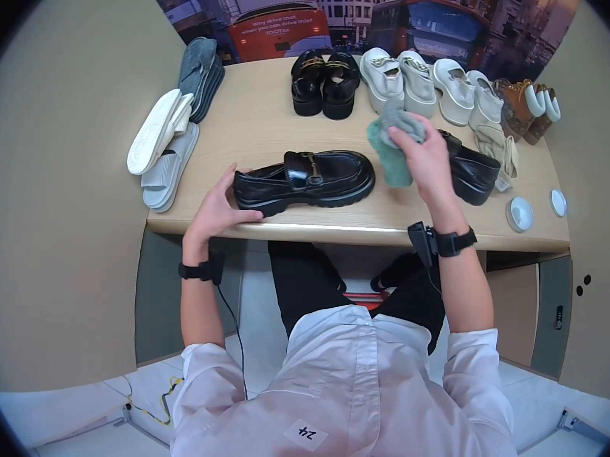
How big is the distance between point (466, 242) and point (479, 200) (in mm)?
203

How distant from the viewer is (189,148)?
1.733 feet

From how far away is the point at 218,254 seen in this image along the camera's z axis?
0.44 meters

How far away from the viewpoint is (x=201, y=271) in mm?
392

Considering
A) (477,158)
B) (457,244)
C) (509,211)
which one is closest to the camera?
(457,244)

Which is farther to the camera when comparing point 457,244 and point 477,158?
point 477,158

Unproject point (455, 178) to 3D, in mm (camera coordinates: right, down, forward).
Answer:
(297, -102, 391)

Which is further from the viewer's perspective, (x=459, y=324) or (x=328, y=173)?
(x=328, y=173)

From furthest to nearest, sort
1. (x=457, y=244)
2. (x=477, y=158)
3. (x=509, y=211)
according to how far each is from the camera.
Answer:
(x=509, y=211)
(x=477, y=158)
(x=457, y=244)

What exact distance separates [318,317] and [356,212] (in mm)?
281

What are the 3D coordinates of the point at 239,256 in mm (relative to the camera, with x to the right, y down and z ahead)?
(-338, 144, 1187)

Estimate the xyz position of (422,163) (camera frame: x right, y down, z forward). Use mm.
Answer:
(157, -88, 279)

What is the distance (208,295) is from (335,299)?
1.530 ft

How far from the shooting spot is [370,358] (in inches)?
13.20

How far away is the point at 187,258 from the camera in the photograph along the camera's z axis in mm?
372

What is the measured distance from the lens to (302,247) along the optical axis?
31.02 inches

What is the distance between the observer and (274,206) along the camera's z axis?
445mm

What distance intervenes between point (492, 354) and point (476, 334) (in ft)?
0.14

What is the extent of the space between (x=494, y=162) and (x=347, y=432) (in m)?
0.49

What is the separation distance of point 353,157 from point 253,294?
952mm

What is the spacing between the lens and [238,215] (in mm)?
411

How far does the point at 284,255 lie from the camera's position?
726 mm

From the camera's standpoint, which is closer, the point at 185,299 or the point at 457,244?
the point at 457,244
